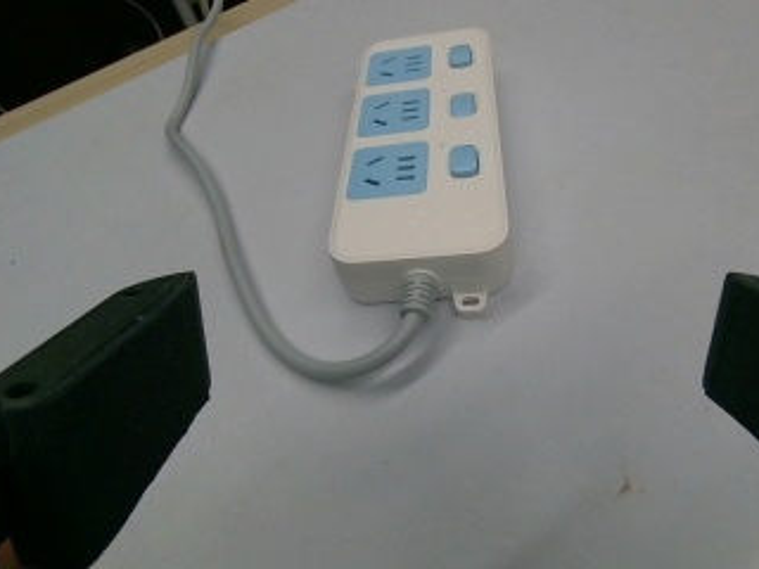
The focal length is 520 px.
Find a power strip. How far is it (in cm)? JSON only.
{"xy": [423, 207], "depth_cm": 20.4}
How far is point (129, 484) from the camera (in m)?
0.070
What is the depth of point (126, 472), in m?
0.069
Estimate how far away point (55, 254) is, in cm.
27.1
